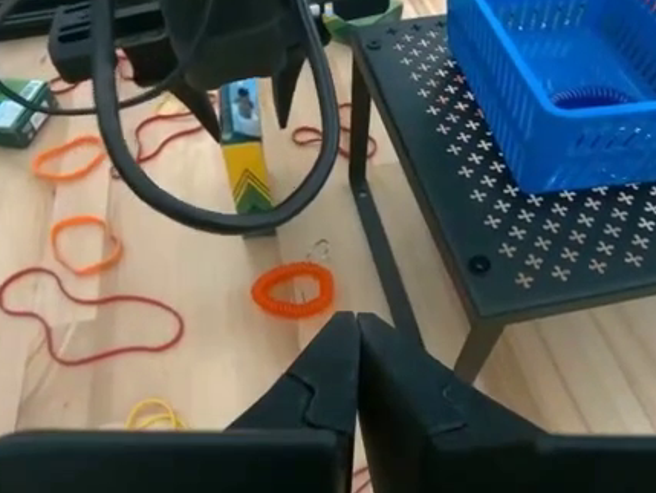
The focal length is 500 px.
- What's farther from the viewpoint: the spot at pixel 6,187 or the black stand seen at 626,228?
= spot at pixel 6,187
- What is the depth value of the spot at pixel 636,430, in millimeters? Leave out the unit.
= 297
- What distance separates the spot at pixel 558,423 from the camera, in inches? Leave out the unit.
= 11.8
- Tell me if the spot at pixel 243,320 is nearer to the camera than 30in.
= Yes.
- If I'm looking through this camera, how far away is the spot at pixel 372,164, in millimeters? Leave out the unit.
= 435
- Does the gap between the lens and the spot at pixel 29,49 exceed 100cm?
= No.
